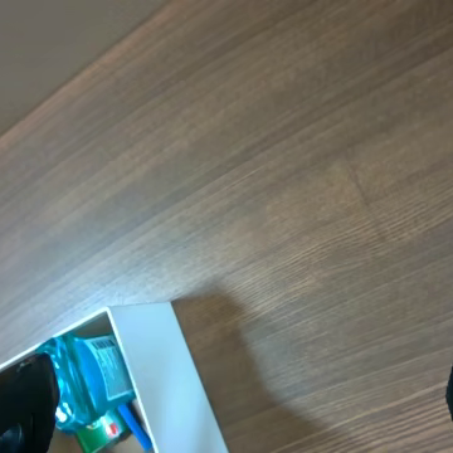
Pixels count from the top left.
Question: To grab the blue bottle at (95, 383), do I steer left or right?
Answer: left

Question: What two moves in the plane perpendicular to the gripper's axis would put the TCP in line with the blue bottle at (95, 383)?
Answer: left 5.6 in and down 7.5 in

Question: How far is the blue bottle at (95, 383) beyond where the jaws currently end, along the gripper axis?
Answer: 7.2 in

